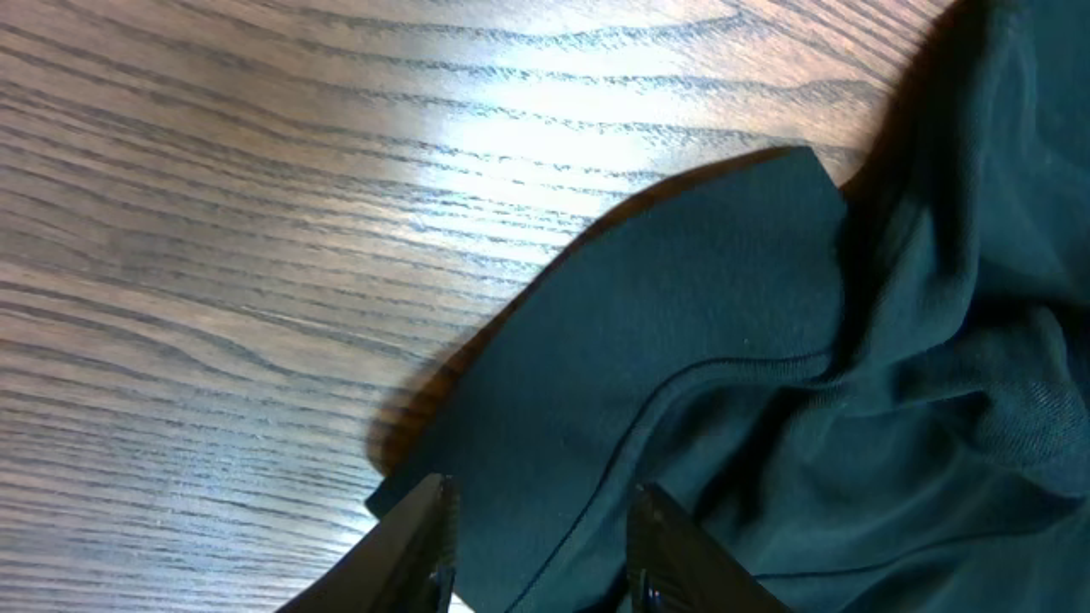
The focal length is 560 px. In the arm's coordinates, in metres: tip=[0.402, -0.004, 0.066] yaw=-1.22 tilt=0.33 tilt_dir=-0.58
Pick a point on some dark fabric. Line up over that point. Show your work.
Dark fabric: pixel (785, 358)
Going straight down, the gripper lands at: (480, 365)
Gap right in the picture ≈ 0.097 m
Gap up in the picture ≈ -0.005 m
Picture right, in the arm's axes = (cos(yaw), sin(yaw)) = (cos(-1.22), sin(-1.22)) = (0.344, -0.939)
Picture up, in the arm's axes = (-sin(yaw), cos(yaw)) = (0.939, 0.344)
Move = gap right * picture right + gap up * picture up = 0.097 * (0.344, -0.939) + (-0.005) * (0.939, 0.344) = (0.029, -0.093) m
Goal = tip + move = (0.402, -0.004) + (0.029, -0.093) = (0.431, -0.097) m
Distance to move = sqrt(0.029^2 + (-0.093)^2) = 0.097 m
Lined up before moving (within 0.02 m)? 0.097 >= 0.02, so no
